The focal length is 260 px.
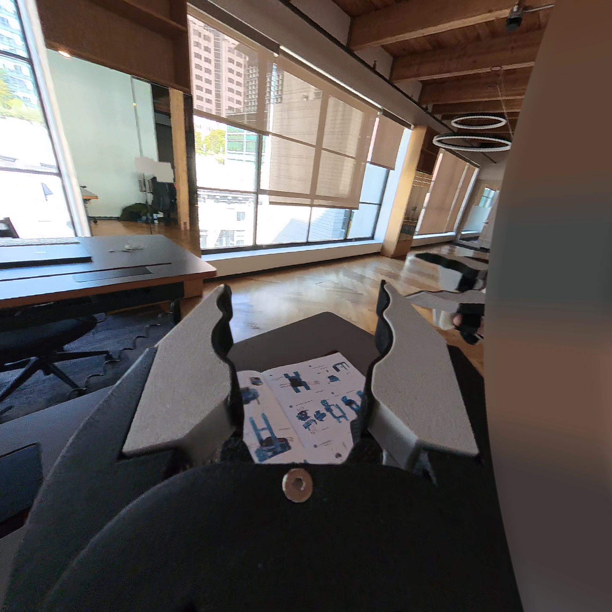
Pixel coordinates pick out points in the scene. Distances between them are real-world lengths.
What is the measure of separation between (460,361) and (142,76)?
2.94 metres

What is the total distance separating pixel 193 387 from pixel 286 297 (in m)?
3.39

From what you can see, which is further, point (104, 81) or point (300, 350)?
point (104, 81)

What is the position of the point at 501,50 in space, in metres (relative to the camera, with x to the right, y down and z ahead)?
(2.564, -3.350, 3.367)

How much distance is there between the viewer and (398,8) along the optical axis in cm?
302.9

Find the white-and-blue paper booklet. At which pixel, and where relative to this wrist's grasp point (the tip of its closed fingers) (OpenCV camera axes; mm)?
(308, 397), offset (5, 191, 343)

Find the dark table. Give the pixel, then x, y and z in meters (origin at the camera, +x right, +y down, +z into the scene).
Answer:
(317, 334), at (0.033, 0.079, 0.711)

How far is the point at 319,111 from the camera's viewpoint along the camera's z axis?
3.77 meters

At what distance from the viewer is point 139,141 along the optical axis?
2.15m

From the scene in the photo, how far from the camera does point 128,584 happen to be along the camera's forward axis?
3.9 cm

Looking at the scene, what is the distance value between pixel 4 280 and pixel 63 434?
2.953 feet

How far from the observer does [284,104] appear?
11.045 feet

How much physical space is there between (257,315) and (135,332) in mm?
1165

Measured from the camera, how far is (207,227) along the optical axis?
11.582 ft

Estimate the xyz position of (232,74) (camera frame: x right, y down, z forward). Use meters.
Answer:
(-0.805, -2.548, 2.825)

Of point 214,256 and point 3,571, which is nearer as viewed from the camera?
point 3,571

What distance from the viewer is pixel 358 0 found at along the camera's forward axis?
10.157 ft

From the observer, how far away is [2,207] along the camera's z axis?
2230mm

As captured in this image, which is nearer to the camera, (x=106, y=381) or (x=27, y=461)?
(x=27, y=461)
